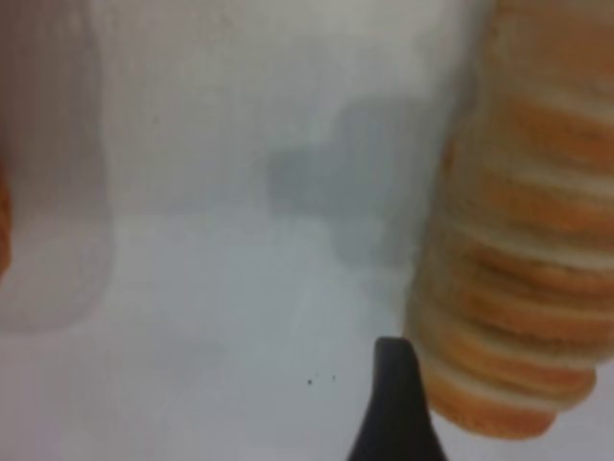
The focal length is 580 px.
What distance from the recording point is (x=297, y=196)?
19.1cm

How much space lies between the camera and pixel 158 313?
21.2cm

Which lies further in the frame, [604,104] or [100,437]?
[100,437]

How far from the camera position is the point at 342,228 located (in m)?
0.20

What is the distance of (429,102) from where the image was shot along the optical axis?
17.6 cm

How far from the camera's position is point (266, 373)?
22.2 centimetres

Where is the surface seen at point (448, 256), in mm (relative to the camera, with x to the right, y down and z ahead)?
(42, 6, 166)

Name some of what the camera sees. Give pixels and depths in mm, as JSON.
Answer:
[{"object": "bread", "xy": [517, 250], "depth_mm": 151}]

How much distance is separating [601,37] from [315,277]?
0.11m

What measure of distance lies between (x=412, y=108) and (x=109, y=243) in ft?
0.36

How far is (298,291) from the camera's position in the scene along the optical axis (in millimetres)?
206

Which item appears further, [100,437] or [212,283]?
[100,437]

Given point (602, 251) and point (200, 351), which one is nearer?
point (602, 251)

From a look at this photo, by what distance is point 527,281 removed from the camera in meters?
0.15

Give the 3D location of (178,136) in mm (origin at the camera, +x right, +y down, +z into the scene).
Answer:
(-39, -31, 184)

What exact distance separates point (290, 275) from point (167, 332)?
0.171 feet

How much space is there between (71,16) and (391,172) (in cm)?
10.5

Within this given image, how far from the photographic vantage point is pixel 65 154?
7.37 inches
